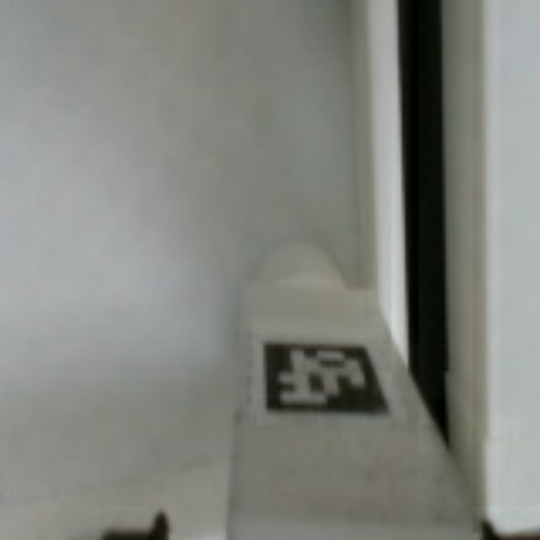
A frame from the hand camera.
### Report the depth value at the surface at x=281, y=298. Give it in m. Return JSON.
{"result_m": 0.119}

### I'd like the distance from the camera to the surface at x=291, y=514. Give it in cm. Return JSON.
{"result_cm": 6.4}

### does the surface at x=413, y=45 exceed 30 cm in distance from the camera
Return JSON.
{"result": false}

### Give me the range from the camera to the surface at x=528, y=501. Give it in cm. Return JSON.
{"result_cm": 13.7}

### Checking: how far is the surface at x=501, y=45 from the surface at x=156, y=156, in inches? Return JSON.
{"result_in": 3.6}

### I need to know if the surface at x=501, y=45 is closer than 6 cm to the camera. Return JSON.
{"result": false}

